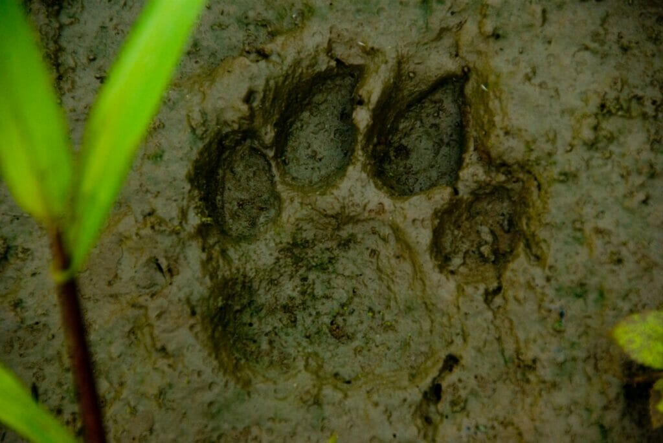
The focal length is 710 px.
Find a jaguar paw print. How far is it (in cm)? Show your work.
Position in the image: (340, 227)
Opposite edges: (291, 378), (396, 71)
Size in the image = sqrt((396 - 291)**2 + (378 - 71)**2) = 324 px
True size ~ 10.2 cm
Distance from the camera = focal length * true size / size in the image = 710 * 10.2 / 324 = 22.4 cm
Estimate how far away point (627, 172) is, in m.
0.214
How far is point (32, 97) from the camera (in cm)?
12.3
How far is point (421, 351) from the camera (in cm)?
21.8
